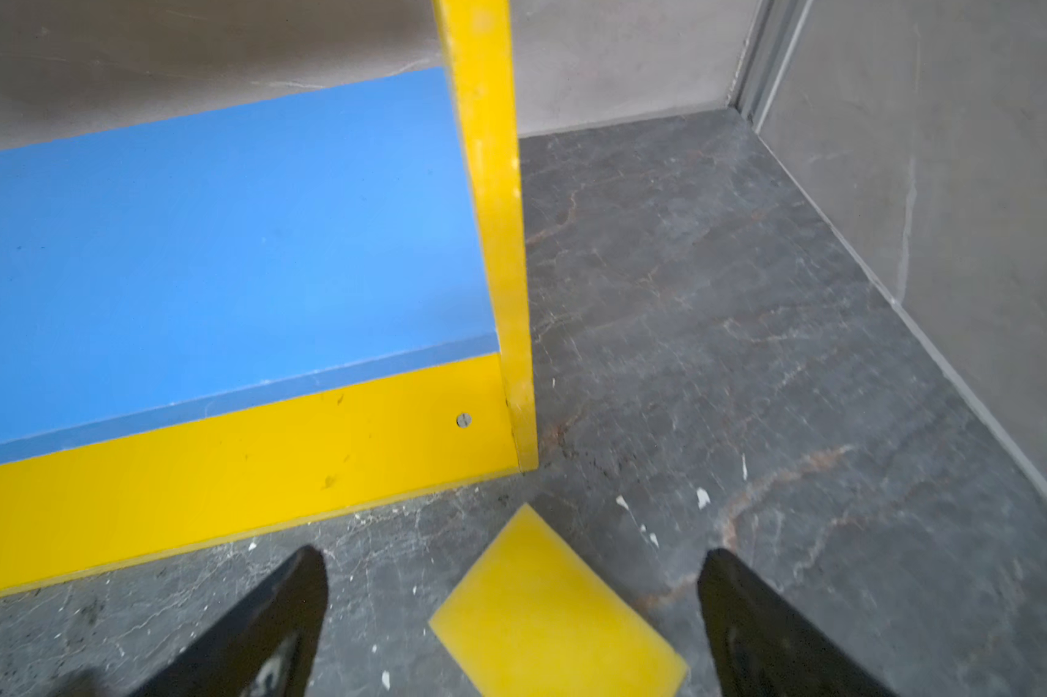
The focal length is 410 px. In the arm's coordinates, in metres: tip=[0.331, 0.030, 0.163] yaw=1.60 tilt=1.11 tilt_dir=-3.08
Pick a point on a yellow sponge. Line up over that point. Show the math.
Yellow sponge: pixel (534, 626)
Where the gripper would land: (540, 619)
Error right in the picture ≈ -0.004 m
Error up in the picture ≈ -0.003 m
Picture right, in the arm's axes = (cos(yaw), sin(yaw)) = (cos(1.60), sin(1.60)) = (-0.029, 1.000)
Picture up, in the arm's axes = (-sin(yaw), cos(yaw)) = (-1.000, -0.029)
Move = error right · picture right + error up · picture up = -0.004 · (-0.029, 1.000) + (-0.003) · (-1.000, -0.029) = (0.003, -0.004) m
New position = tip + move = (0.331, 0.030) + (0.003, -0.004) = (0.334, 0.026) m
Length of the move = √(0.003² + (-0.004)²) = 0.005 m
Lined up to begin with (within 0.02 m)? 0.005 < 0.02, so yes
